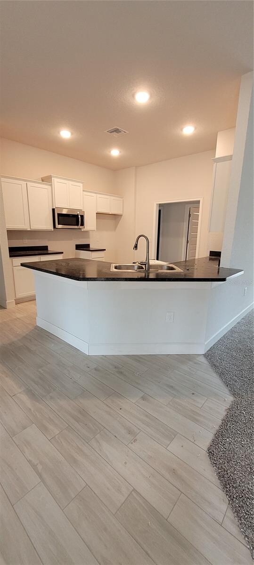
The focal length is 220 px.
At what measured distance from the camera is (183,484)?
118 cm

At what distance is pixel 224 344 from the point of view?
2.63m

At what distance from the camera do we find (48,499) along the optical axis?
111cm

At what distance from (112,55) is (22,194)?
2.56 m

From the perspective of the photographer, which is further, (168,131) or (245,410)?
(168,131)

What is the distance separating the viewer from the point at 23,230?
4.25 meters

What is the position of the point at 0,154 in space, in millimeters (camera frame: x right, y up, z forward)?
(-2174, 2194, 3832)

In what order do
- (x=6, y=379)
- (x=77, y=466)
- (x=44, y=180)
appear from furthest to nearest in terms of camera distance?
(x=44, y=180) > (x=6, y=379) > (x=77, y=466)

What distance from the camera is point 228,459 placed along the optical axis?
130cm

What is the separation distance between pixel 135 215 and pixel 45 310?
3725 millimetres

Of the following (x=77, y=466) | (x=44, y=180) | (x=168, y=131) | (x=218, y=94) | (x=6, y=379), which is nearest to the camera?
(x=77, y=466)

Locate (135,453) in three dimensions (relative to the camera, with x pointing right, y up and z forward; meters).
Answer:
(0.05, -1.02, 1.34)

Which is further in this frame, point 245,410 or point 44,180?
point 44,180

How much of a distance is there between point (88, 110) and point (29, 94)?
0.71 meters

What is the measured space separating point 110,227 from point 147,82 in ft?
12.4

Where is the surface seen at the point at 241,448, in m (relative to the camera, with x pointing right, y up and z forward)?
(0.70, -1.03, 1.38)

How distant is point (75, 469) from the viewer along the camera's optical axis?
4.10ft

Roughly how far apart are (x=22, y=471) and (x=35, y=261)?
134 inches

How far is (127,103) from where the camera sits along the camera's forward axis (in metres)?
2.76

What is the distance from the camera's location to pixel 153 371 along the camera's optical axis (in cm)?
210

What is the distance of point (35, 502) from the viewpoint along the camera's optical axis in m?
1.09

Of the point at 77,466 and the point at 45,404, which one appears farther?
the point at 45,404

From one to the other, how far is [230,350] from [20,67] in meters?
3.62
